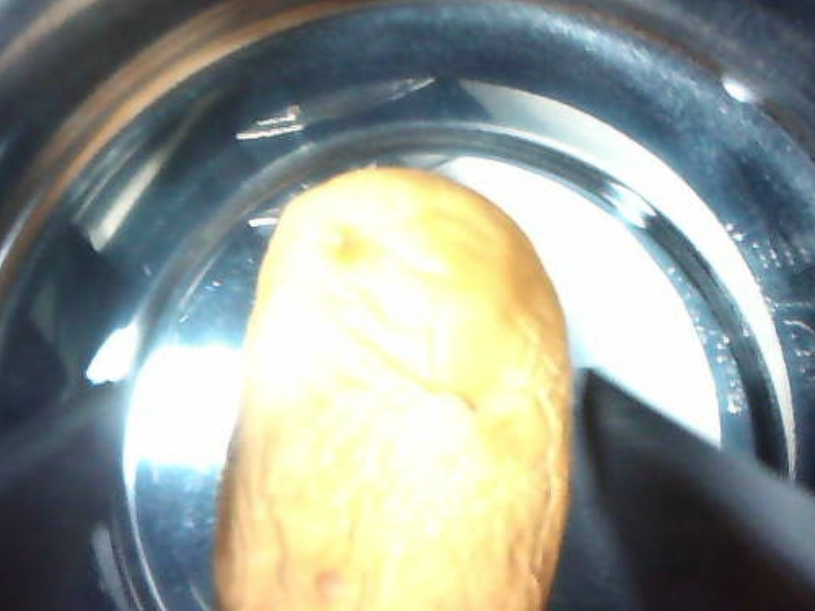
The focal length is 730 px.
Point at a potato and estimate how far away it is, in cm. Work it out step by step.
Pixel: (395, 479)
Opposite edges: (245, 387), (570, 395)
Size in pixels = √((570 − 245)² + (395 − 387)²) = 325 px
Physical size ≈ 4.3 cm
Depth = focal length × physical size ÷ size in pixels = 730 × 4.3 ÷ 325 = 9.7 cm
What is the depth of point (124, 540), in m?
0.160
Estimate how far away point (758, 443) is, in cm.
15.4
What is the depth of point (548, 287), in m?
0.107
